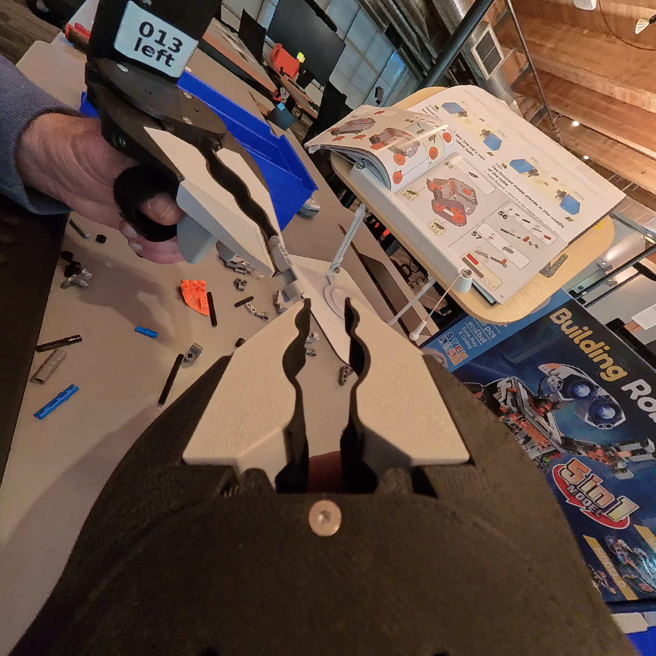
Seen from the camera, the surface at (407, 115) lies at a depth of 37.3 cm.
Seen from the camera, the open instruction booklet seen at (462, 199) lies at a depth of 34.5 cm.
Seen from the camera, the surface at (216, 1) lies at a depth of 15.6 cm.
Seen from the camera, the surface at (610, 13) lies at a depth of 320.2 cm.
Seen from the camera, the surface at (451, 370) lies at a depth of 40.1 cm.
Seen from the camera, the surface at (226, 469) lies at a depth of 6.1 cm.
